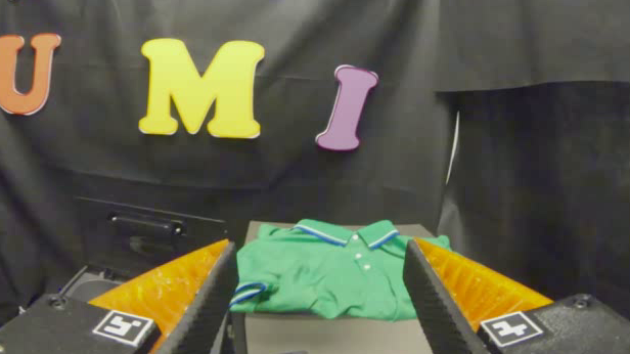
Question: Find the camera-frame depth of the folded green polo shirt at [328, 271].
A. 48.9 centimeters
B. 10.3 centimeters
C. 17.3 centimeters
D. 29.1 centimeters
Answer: A

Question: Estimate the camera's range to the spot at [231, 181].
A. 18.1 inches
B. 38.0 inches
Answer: B

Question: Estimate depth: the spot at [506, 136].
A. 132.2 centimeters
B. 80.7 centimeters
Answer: B

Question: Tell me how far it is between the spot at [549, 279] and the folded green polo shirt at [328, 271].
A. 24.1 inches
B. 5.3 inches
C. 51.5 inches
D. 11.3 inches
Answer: A

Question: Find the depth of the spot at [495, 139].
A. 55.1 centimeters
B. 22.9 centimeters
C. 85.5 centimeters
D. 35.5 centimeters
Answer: C

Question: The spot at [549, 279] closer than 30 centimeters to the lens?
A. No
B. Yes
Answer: A

